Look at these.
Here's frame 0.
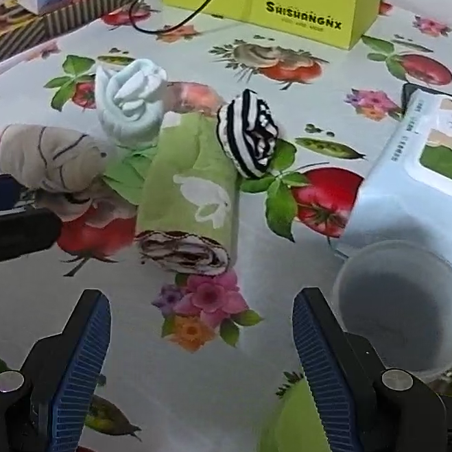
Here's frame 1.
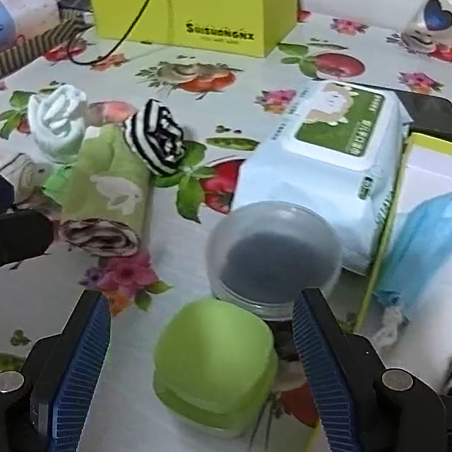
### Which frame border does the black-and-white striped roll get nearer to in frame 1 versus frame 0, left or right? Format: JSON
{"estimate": "left"}

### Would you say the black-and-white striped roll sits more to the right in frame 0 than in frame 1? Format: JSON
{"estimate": "yes"}

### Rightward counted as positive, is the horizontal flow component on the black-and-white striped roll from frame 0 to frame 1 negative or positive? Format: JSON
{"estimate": "negative"}

